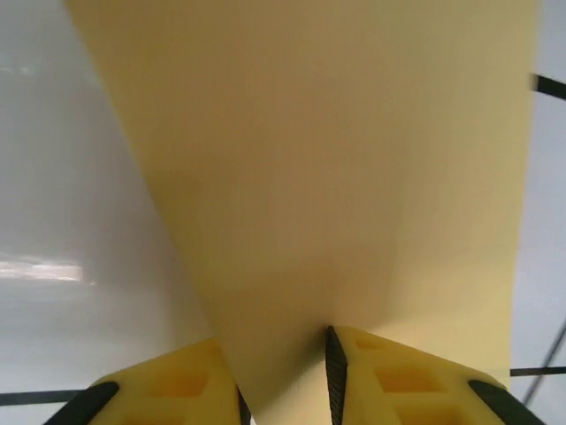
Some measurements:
**Question:** Distance from the point at (x=25, y=88) to the point at (x=564, y=112), in centimeters?
**Answer:** ~13.3 cm

**Question:** The point at (x=25, y=88) is less than 3 cm from camera, true? (yes/no)
**Answer:** no

**Question:** Could you estimate how far the point at (x=217, y=110) is from the camera, in centimeters?
**Answer:** Estimated at 7.2 cm.

**Question:** What's the distance from my viewpoint to the point at (x=193, y=164), in centimeters?
**Answer:** I'd say 7.4 cm.

**Question:** Please give distance of the point at (x=496, y=157) from the point at (x=217, y=110). I need it in centimeters.
**Answer:** 7.7 cm

**Question:** Can you estimate how far the point at (x=193, y=164) is from the point at (x=202, y=18), in centimeters?
**Answer:** My estimate is 2.8 cm.

